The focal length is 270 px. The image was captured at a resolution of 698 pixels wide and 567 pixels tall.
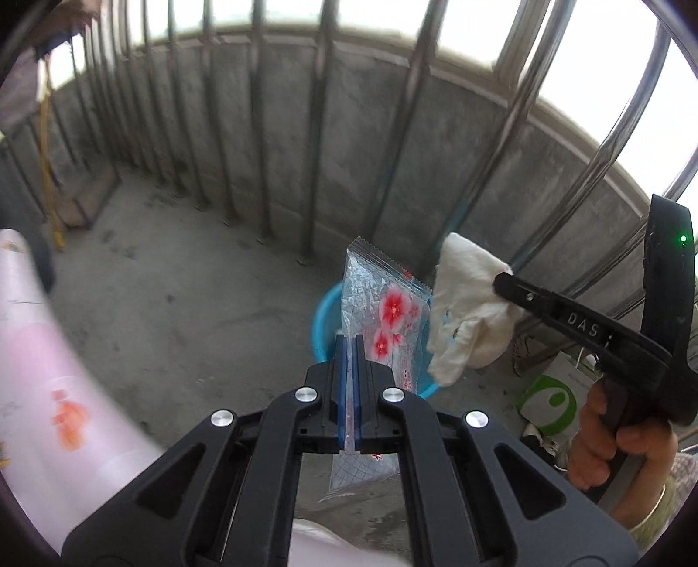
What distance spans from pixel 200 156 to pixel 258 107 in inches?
14.20

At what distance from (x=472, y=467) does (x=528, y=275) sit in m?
0.711

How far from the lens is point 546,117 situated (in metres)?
0.329

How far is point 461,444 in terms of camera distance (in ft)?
0.202

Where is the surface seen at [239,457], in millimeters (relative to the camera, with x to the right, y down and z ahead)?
(-31, 52, 61)

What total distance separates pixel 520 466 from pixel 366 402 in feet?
0.169

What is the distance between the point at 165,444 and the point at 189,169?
0.872m

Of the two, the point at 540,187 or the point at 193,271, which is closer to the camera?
the point at 540,187

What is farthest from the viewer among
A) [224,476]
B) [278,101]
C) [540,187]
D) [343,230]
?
[343,230]

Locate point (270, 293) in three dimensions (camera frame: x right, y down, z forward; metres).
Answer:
(-0.212, 0.044, 0.726)

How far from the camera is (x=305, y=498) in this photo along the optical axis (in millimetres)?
452

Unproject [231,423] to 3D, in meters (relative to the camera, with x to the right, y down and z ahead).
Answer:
(-0.032, 0.041, 0.062)

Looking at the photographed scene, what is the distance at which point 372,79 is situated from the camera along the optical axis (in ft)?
1.390

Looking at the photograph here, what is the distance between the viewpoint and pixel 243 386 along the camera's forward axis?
23.24 inches

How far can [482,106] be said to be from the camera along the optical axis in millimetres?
379

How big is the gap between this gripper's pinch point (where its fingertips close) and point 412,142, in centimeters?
50.9

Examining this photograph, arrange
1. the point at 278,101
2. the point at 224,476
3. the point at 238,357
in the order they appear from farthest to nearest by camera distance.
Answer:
the point at 238,357 > the point at 278,101 > the point at 224,476

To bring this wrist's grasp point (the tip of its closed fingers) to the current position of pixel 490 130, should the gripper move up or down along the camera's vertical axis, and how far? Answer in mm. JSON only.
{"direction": "up", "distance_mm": 318}

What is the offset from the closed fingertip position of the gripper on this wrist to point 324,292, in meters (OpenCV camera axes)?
(-0.063, 0.007, 0.620)

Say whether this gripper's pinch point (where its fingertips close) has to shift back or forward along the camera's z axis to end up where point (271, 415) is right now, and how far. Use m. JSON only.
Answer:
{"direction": "back", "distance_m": 0.063}

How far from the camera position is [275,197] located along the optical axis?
0.796 m

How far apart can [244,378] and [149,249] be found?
56.4 cm

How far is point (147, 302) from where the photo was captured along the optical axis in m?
0.651

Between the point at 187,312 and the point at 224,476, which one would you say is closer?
the point at 224,476

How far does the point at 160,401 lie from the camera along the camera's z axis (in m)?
0.526

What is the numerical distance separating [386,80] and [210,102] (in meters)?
0.471
